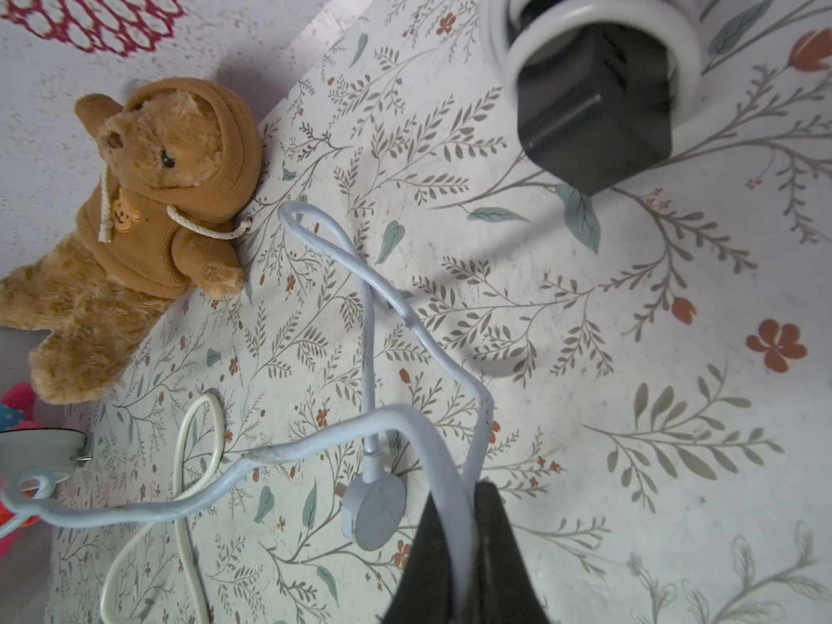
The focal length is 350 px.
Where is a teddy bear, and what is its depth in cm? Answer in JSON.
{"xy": [147, 248], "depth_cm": 32.8}
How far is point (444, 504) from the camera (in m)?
0.08
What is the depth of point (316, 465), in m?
0.26
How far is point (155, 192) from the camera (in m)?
0.30
